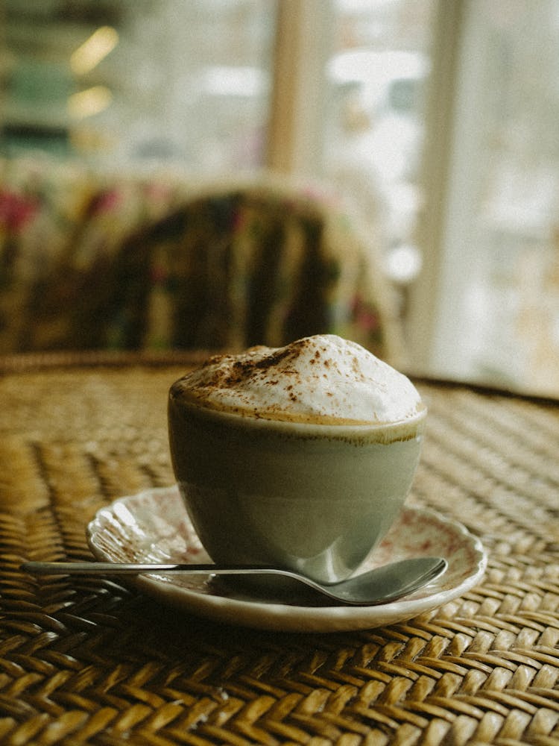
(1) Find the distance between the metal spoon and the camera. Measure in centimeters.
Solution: Approximately 44.0cm
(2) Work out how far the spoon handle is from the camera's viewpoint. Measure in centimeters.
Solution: Approximately 40.7cm
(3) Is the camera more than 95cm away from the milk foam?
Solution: No
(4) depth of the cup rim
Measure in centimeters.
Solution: Approximately 40.7cm
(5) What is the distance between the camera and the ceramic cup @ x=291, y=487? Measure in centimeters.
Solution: Approximately 41.5cm
